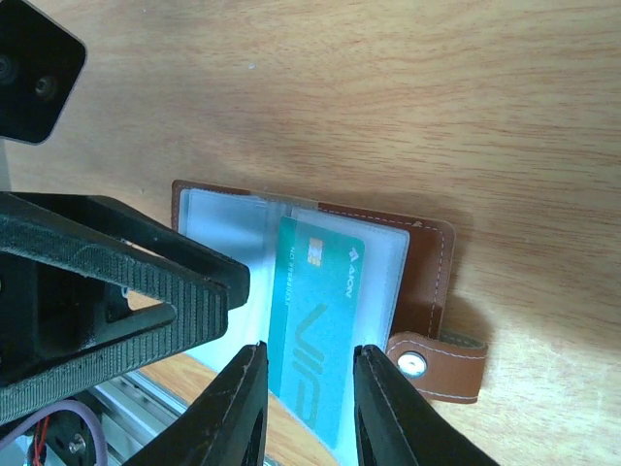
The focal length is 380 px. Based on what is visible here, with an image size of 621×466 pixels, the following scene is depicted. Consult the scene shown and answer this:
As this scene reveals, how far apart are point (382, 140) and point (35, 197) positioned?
130 millimetres

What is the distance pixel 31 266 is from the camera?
11.1cm

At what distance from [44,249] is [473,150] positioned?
0.138 meters

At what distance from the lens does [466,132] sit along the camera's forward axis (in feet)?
0.448

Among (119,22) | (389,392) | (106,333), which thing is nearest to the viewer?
(389,392)

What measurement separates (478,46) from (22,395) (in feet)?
0.580

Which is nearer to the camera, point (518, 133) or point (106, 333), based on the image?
point (518, 133)

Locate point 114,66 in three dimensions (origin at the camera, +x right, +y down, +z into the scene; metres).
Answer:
(-0.130, -0.110, 0.254)

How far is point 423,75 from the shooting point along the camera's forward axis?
14.3 cm

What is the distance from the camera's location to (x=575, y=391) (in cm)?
12.4

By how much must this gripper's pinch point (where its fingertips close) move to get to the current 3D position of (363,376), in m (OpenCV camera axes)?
(0.012, -0.001, -0.010)

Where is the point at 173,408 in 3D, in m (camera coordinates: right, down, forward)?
(-0.095, 0.125, 0.267)

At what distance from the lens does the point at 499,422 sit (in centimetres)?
13.7

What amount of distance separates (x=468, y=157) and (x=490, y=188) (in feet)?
0.045

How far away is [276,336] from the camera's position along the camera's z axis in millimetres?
174

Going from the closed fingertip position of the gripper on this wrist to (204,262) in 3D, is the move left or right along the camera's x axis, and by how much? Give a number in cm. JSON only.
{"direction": "left", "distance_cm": 4.2}

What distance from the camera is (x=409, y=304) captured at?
5.63 inches

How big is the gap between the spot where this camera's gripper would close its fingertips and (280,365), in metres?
0.083

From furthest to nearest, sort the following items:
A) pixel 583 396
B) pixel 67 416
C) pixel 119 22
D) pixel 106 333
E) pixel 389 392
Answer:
pixel 67 416 → pixel 119 22 → pixel 106 333 → pixel 583 396 → pixel 389 392

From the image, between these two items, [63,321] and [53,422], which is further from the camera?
[53,422]

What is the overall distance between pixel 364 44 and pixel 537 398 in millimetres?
147

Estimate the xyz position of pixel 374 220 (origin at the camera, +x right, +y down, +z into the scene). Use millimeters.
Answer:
(26, -4, 152)

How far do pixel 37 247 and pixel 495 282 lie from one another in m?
0.143

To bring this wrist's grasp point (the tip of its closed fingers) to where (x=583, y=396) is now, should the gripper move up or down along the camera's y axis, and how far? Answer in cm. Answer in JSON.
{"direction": "down", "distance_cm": 2.0}

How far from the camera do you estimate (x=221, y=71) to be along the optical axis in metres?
0.200

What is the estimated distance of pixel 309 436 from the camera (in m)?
0.187

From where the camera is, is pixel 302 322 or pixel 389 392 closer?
pixel 389 392
